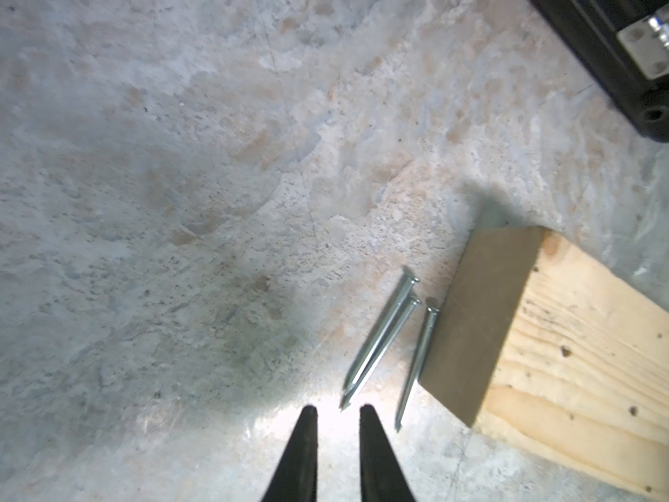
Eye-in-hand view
**Is the fingertip distance to the wood block @ <564, 367> shorter than 200 millimeters?**
Yes.

